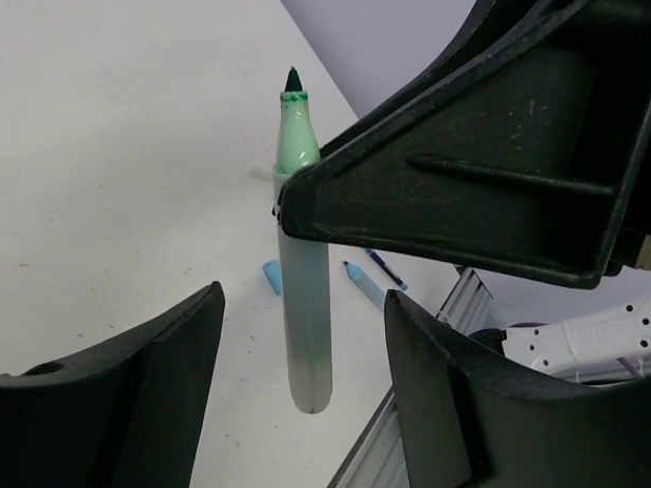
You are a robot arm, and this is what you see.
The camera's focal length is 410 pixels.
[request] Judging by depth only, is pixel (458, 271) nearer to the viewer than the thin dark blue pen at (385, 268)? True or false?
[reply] False
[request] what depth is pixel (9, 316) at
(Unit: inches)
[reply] It's about 12.6 inches away.
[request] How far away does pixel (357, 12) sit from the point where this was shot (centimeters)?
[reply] 74.5 centimeters, roughly.
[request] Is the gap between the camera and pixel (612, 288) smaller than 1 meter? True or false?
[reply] True
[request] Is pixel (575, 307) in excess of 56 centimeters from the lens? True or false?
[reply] True
